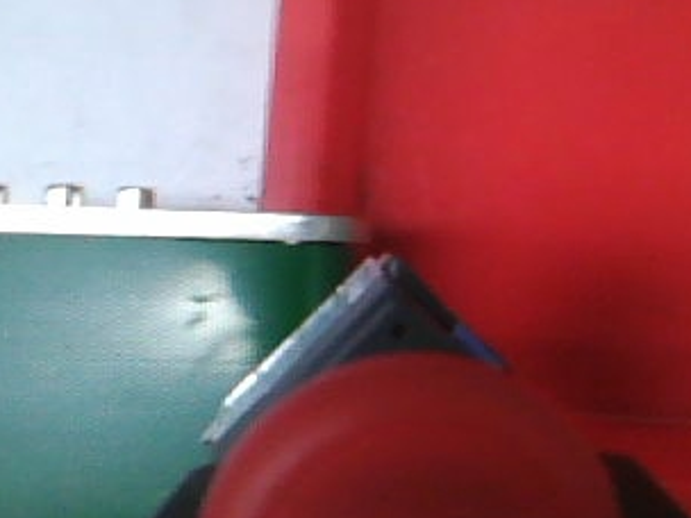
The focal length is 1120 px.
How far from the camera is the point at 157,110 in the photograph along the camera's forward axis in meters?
0.285

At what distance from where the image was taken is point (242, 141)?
283 millimetres

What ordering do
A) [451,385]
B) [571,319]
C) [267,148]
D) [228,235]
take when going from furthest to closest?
[571,319] > [267,148] > [228,235] > [451,385]

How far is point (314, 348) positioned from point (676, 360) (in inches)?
6.54

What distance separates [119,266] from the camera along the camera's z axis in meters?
0.215

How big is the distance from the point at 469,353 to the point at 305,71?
4.95 inches

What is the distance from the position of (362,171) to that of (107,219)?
8.3cm

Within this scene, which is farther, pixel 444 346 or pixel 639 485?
pixel 444 346

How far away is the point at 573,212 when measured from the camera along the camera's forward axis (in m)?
0.283

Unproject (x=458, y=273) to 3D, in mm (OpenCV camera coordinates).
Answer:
(28, 4, 282)

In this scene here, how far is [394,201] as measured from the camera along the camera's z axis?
282 mm

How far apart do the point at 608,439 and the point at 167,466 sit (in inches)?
4.30

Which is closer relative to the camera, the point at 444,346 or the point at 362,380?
the point at 362,380

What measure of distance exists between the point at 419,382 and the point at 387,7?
8.02 inches

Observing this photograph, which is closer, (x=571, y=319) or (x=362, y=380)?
(x=362, y=380)

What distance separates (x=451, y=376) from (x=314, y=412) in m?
0.012

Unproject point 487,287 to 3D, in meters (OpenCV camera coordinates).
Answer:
(0.036, 0.007, 0.282)

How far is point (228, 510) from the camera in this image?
9.3cm

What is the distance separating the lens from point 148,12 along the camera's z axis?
0.944ft

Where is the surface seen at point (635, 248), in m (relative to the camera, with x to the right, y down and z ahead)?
(0.074, -0.003, 0.283)

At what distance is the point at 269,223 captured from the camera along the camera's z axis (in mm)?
216

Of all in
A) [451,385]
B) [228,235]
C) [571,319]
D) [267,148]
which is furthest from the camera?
[571,319]

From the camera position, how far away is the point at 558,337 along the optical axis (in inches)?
11.07
